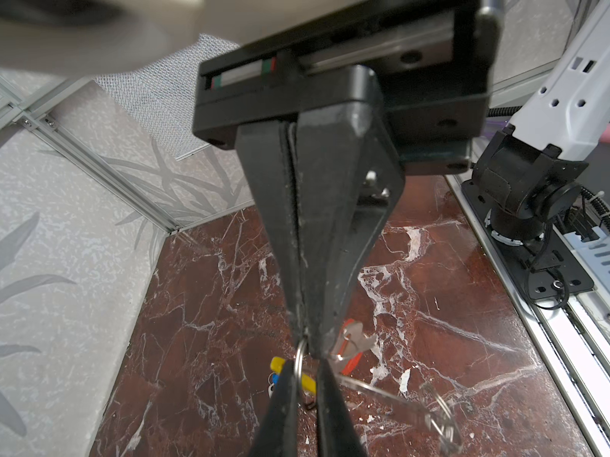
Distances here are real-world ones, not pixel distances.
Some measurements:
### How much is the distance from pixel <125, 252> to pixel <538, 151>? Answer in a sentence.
The distance is about 32 in.

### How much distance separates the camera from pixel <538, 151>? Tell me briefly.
Close to 10 in.

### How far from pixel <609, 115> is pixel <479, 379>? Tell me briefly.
approx 11 in

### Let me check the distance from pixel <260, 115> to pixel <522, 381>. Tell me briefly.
Somewhere around 15 in.

